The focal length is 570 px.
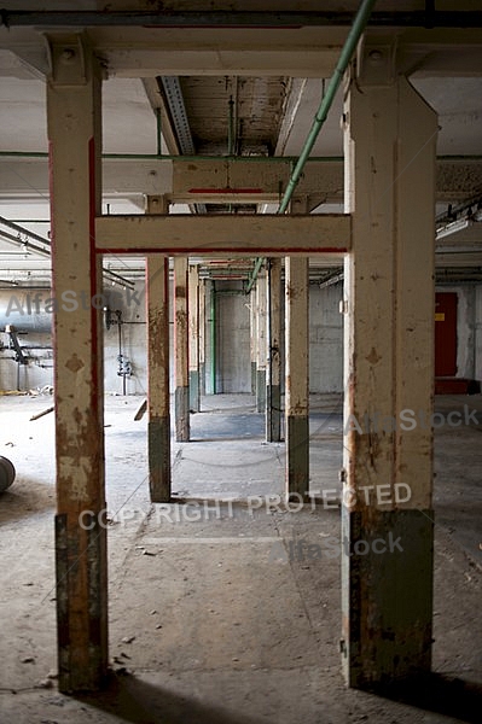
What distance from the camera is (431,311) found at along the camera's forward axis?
7.50ft

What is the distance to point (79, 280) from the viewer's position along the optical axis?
2.26m

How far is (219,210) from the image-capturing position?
7.05 m

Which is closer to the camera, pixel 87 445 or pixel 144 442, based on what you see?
pixel 87 445

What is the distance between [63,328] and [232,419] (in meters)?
8.05

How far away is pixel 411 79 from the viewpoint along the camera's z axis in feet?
10.5

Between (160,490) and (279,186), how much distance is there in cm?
288

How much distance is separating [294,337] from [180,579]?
2.41m

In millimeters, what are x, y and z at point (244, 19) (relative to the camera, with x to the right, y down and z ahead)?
(13, -1253, 2102)

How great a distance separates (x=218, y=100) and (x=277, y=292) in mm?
3288

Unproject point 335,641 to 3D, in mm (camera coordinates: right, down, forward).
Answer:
(449, 1331, 2734)

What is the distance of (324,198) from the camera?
17.0 ft

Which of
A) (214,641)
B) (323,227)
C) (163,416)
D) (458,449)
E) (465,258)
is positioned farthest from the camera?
(465,258)

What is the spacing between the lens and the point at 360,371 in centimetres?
230

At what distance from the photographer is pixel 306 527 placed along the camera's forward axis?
4375mm

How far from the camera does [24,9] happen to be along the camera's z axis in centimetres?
211

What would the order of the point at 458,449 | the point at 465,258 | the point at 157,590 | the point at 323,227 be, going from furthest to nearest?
1. the point at 465,258
2. the point at 458,449
3. the point at 157,590
4. the point at 323,227

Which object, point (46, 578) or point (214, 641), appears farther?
point (46, 578)

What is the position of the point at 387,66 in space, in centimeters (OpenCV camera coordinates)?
(57, -115, 223)

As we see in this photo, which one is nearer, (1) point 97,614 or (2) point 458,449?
(1) point 97,614

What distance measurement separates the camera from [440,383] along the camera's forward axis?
13492 mm

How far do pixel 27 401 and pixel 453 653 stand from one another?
1182 cm

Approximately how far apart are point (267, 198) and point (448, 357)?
1051 centimetres
